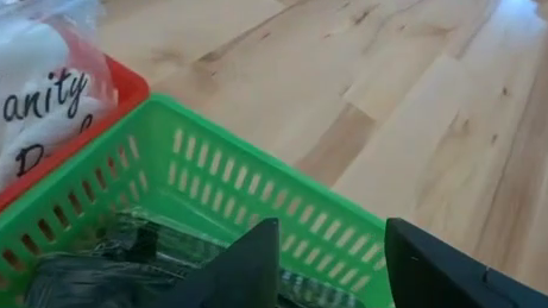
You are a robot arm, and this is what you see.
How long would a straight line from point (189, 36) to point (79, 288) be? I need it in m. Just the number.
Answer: 0.205
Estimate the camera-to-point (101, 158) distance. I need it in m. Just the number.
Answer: 0.163
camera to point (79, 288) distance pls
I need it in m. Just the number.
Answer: 0.144
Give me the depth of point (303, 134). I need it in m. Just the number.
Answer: 0.265
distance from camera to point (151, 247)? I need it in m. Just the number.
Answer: 0.166
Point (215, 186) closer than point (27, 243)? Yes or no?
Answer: No.
